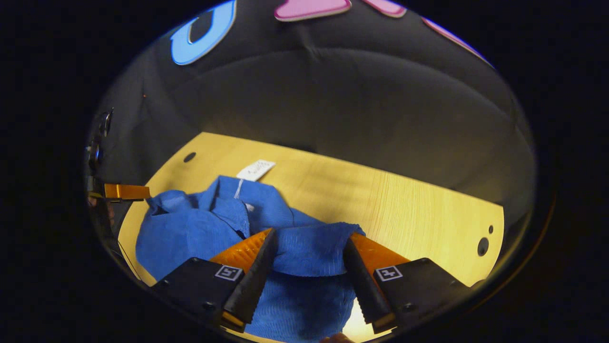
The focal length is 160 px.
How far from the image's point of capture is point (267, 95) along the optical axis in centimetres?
28.5

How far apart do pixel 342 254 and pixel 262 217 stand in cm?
16.3

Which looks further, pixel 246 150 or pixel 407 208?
pixel 246 150

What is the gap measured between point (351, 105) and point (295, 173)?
7.75 inches

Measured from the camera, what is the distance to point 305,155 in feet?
1.232

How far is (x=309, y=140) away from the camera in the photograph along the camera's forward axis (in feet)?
1.177

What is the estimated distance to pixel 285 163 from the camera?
0.360 metres

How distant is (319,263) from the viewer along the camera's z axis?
11.5 centimetres

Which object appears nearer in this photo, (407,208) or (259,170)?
(407,208)

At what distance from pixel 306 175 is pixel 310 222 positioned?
12.4 cm

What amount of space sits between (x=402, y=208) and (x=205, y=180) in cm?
47.0

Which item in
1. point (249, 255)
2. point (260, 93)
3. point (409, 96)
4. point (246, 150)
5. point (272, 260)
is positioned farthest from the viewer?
point (246, 150)

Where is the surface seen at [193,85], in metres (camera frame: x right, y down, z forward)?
(-0.375, -0.341, 0.316)

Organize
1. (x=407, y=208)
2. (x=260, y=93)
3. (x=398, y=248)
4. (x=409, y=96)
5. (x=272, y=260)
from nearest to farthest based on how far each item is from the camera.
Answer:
(x=272, y=260), (x=409, y=96), (x=398, y=248), (x=407, y=208), (x=260, y=93)

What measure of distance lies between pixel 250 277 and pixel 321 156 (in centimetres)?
33.0

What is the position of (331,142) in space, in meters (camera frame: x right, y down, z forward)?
(0.058, -0.085, 0.335)

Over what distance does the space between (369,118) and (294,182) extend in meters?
0.206

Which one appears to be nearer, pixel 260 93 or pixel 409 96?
pixel 409 96

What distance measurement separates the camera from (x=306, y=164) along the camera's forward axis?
13.84 inches

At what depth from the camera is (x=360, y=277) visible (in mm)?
73

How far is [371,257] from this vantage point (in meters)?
0.088

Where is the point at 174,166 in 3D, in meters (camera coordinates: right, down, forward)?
(-0.498, -0.041, 0.420)

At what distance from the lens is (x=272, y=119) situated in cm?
34.7
